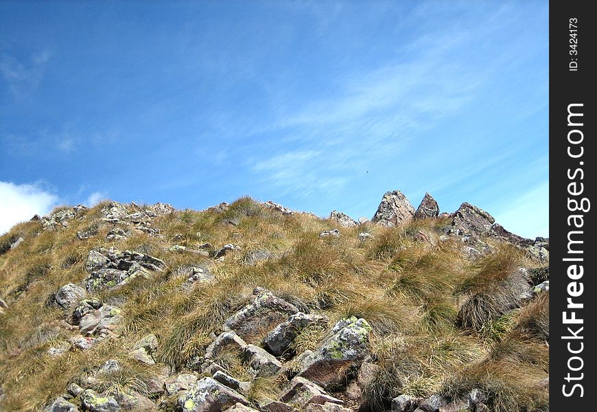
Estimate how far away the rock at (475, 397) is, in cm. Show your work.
Opposite edges: (466, 396), (486, 396)
True span: about 24.3 cm
Span in the image = 486 - 466 = 20 px
Focal length: about 440 px
Distance from the camera = focal length * true span / span in the image = 440 * 24.3 / 20 = 534.6 cm
